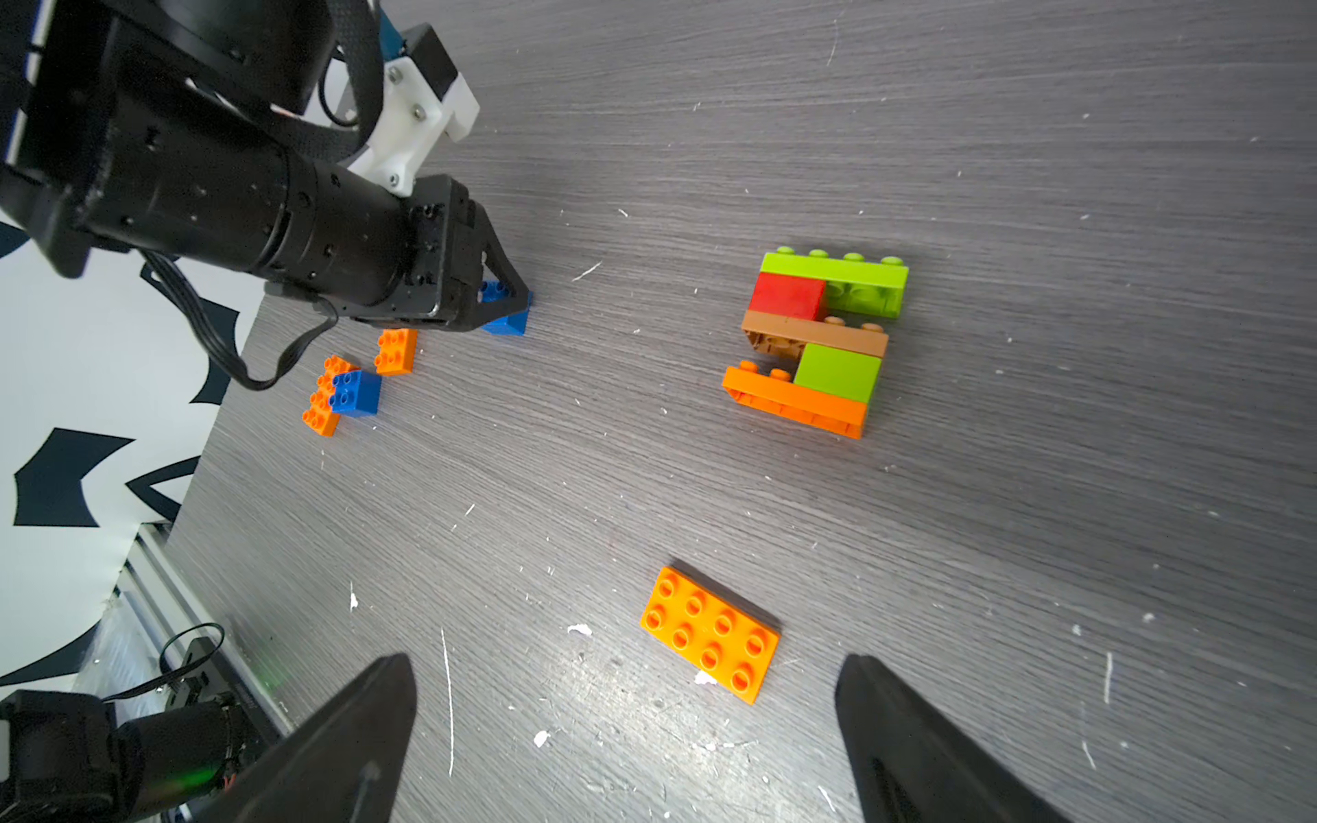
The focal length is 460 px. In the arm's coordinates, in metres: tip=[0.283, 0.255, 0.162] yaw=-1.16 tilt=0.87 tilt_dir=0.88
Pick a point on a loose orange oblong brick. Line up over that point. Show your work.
Loose orange oblong brick: at (708, 634)
Where the gripper would land: (786, 611)
Error right in the picture ≈ -0.037 m
Error up in the picture ≈ -0.011 m
Picture right, in the arm's axes = (cos(yaw), sin(yaw)) = (cos(-1.16), sin(-1.16)) = (0.399, -0.917)
Picture up, in the arm's axes = (-sin(yaw), cos(yaw)) = (0.917, 0.399)
Move = error right * picture right + error up * picture up = -0.037 * (0.399, -0.917) + (-0.011) * (0.917, 0.399) = (-0.025, 0.030) m
New position = tip + move = (0.283, 0.255) + (-0.025, 0.030) = (0.258, 0.285) m
Distance to move = sqrt((-0.025)^2 + 0.030^2) = 0.039 m
Lined up before the move (within 0.02 m)? 0.039 >= 0.02, so no
